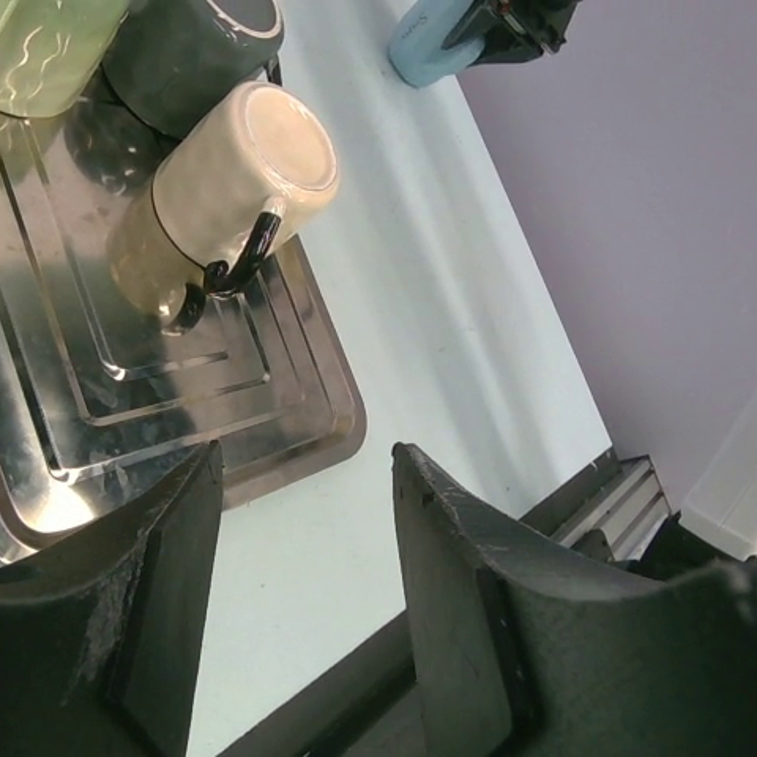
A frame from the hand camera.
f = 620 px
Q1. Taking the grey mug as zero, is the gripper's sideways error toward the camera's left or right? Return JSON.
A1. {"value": "right"}

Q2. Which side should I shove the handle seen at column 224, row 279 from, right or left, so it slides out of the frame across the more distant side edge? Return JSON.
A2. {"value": "left"}

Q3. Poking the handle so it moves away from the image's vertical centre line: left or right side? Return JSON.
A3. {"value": "right"}

